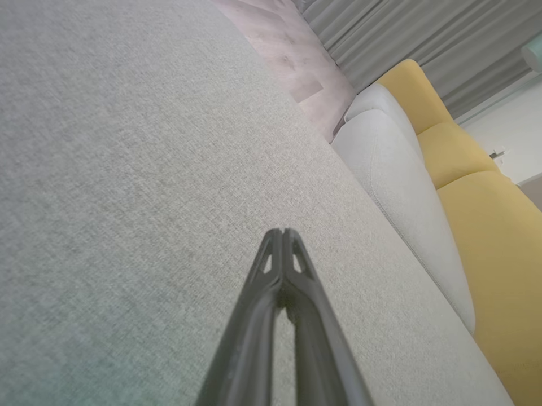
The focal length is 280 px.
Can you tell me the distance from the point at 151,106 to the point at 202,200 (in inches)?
2.76

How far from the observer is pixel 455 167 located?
5.267 ft

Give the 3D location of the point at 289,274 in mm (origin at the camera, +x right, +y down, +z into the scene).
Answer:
(5, 21, 79)

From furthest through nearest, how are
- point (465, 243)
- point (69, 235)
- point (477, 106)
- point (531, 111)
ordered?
point (477, 106) > point (531, 111) > point (465, 243) > point (69, 235)

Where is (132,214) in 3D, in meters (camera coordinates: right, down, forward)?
(-0.068, 0.006, 0.138)

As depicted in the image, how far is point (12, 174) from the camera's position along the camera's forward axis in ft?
0.370

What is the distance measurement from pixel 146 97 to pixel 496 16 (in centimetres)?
385.9

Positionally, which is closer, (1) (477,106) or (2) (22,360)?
(2) (22,360)

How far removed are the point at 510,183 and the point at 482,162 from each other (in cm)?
30.6

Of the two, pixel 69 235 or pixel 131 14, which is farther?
pixel 131 14

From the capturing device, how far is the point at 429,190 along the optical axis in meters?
1.071

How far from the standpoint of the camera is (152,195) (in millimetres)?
150

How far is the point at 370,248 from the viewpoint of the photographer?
0.299 meters

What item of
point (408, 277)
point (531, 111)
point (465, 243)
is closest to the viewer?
point (408, 277)

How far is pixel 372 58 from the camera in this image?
10.494 ft

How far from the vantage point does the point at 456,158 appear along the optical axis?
5.476ft

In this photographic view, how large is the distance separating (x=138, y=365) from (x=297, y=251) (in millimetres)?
83

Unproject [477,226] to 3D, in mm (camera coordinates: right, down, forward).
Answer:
(854, 99, 1098)

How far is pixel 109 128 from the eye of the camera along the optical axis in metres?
0.153

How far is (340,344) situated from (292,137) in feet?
0.884

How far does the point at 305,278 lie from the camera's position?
0.079 meters

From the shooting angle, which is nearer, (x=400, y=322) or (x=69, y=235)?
(x=69, y=235)

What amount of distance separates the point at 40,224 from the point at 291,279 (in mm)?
106
